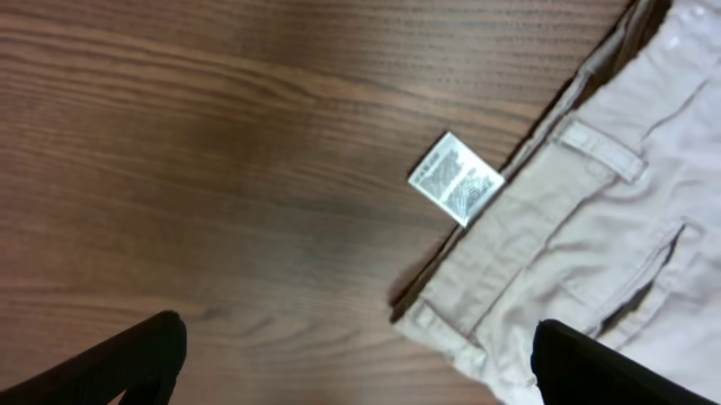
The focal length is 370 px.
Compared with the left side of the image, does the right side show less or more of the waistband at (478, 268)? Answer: More
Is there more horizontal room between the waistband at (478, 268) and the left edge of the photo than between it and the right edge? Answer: Yes
